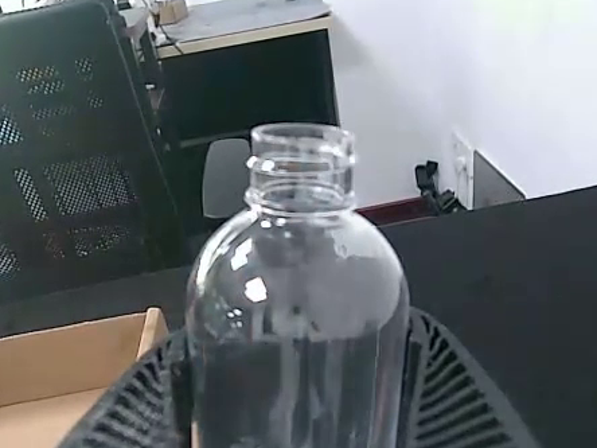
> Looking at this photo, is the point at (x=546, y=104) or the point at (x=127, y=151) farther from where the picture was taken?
point at (x=546, y=104)
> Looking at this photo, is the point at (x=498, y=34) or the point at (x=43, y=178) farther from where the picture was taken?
point at (x=498, y=34)
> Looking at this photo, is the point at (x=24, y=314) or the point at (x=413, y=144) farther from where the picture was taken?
point at (x=413, y=144)
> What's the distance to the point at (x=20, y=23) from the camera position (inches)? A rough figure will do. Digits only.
22
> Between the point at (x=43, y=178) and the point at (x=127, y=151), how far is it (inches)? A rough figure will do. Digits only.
4
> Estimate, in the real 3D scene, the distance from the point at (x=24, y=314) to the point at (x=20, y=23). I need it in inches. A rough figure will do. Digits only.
11
